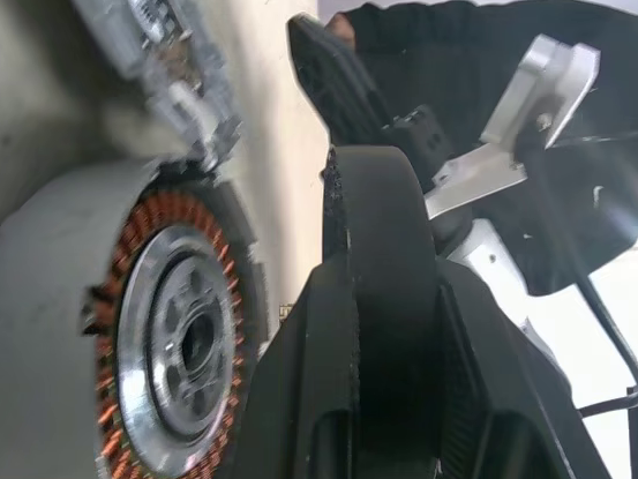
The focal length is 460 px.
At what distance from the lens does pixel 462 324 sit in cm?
6.5

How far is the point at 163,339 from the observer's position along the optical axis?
4.30 inches

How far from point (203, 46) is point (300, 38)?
0.074m

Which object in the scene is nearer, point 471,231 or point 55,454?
point 55,454

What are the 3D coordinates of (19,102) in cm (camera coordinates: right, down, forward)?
(-6.5, -3.0, 9.8)

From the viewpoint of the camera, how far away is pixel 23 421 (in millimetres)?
77

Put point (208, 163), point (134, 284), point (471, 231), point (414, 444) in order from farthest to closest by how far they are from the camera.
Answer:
point (471, 231) → point (208, 163) → point (134, 284) → point (414, 444)

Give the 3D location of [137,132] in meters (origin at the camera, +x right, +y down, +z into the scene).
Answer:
(-0.058, -0.034, 0.145)

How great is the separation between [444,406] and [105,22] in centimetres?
10.2

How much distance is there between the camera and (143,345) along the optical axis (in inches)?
3.98

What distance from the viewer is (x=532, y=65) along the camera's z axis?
16.4cm

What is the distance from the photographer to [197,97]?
13.1cm

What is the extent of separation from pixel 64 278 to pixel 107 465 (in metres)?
0.035

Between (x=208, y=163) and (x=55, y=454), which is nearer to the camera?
(x=55, y=454)

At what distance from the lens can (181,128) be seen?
0.122 m

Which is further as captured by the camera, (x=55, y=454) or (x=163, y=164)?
(x=163, y=164)

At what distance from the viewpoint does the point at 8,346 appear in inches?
3.09

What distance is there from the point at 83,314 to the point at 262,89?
0.225 metres

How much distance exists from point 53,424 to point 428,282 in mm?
67

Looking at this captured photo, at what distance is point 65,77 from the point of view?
114 millimetres

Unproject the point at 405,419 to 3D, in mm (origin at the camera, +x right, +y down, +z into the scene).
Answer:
(13, 28, 70)

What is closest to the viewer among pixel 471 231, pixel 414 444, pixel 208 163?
pixel 414 444
